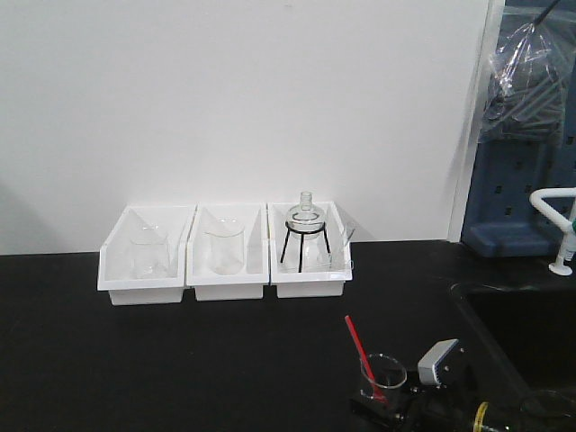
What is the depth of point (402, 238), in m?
1.07
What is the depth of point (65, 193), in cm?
98.3
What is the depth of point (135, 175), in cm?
97.1
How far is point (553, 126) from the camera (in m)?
0.88
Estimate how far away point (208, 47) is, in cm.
87.7
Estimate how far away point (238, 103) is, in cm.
92.5
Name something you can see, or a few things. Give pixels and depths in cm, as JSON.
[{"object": "black wire flask stand", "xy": [301, 245], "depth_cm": 103.7}, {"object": "blue pegboard drying rack", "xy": [502, 220], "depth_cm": 106.0}, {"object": "clear round-bottom flask", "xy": [306, 221], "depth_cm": 89.5}, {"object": "white lab faucet", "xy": [560, 267], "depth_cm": 94.5}, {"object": "clear plastic bag", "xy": [526, 94], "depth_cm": 87.7}]
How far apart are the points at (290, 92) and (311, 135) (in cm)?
10.3
